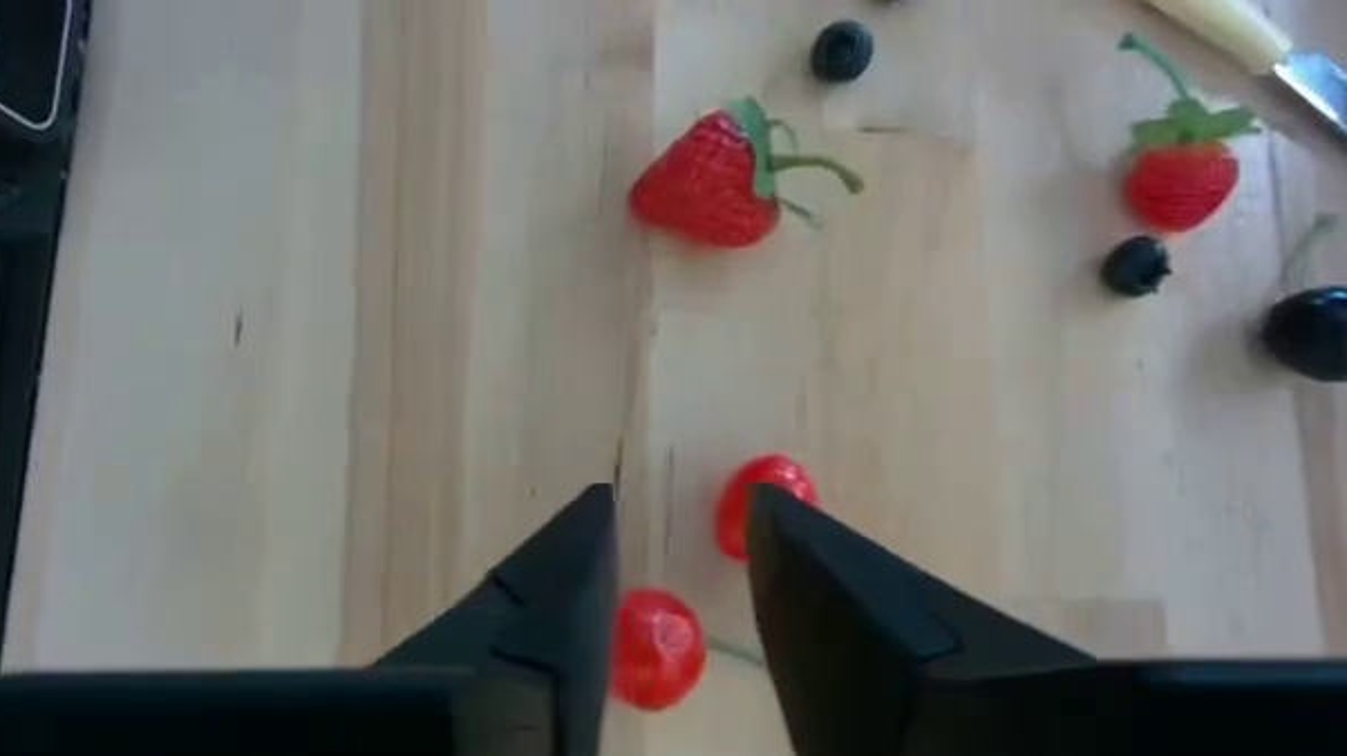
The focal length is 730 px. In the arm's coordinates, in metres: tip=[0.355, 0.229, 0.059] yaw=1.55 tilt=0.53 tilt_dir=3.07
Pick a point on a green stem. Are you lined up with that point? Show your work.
Green stem: pixel (1131, 43)
Going straight down, the gripper lands at: (659, 522)
Error right in the picture: about 0.136 m
Error up in the picture: about 0.136 m
Picture right, in the arm's axes = (cos(yaw), sin(yaw)) = (cos(1.55), sin(1.55)) = (0.021, 1.000)
Picture up, in the arm's axes = (-sin(yaw), cos(yaw)) = (-1.000, 0.021)
Move = error right * picture right + error up * picture up = 0.136 * (0.021, 1.000) + 0.136 * (-1.000, 0.021) = (-0.133, 0.139) m
New position = tip + move = (0.355, 0.229) + (-0.133, 0.139) = (0.222, 0.368) m
Length of the move = sqrt((-0.133)^2 + 0.139^2) = 0.192 m
Lined up (within 0.02 m)? 0.192 >= 0.02, so no
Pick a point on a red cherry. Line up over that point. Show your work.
Red cherry: pixel (658, 649)
Going straight down, the gripper lands at: (659, 522)
Error right in the picture: about -0.001 m
Error up in the picture: about -0.026 m
Picture right, in the arm's axes = (cos(yaw), sin(yaw)) = (cos(1.55), sin(1.55)) = (0.021, 1.000)
Picture up, in the arm's axes = (-sin(yaw), cos(yaw)) = (-1.000, 0.021)
Move = error right * picture right + error up * picture up = -0.001 * (0.021, 1.000) + (-0.026) * (-1.000, 0.021) = (0.026, -0.002) m
New position = tip + move = (0.355, 0.229) + (0.026, -0.002) = (0.381, 0.227) m
Length of the move = sqrt(0.026^2 + (-0.002)^2) = 0.026 m
Already lined up (within 0.02 m)? 0.026 >= 0.02, so no
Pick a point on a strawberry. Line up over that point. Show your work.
Strawberry: pixel (703, 193)
Going straight down, the gripper lands at: (659, 522)
Error right in the picture: about 0.008 m
Error up in the picture: about 0.073 m
Picture right, in the arm's axes = (cos(yaw), sin(yaw)) = (cos(1.55), sin(1.55)) = (0.021, 1.000)
Picture up, in the arm's axes = (-sin(yaw), cos(yaw)) = (-1.000, 0.021)
Move = error right * picture right + error up * picture up = 0.008 * (0.021, 1.000) + 0.073 * (-1.000, 0.021) = (-0.073, 0.010) m
New position = tip + move = (0.355, 0.229) + (-0.073, 0.010) = (0.282, 0.239) m
Length of the move = sqrt((-0.073)^2 + 0.010^2) = 0.074 m
Already lined up (within 0.02 m)? 0.074 >= 0.02, so no
